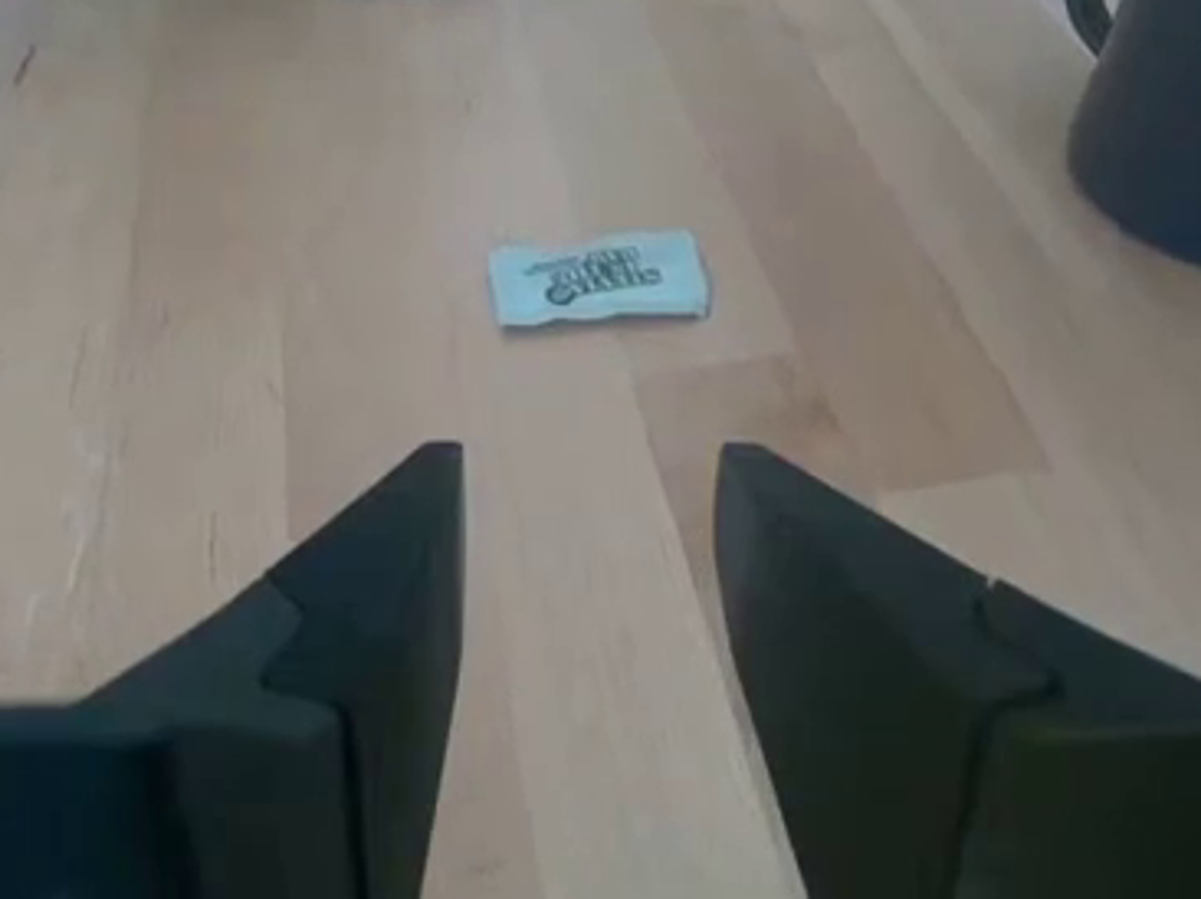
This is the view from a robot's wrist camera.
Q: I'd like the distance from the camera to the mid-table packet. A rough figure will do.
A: 31 centimeters
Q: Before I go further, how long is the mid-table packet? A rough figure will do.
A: 6 centimeters
